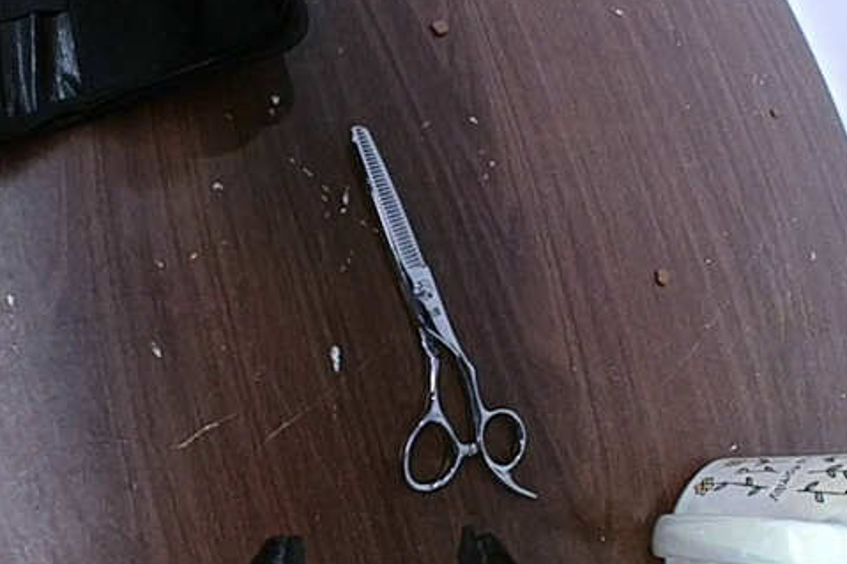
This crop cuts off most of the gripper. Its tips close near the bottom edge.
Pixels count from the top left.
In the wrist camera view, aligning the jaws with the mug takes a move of 6 in right and 3 in down.
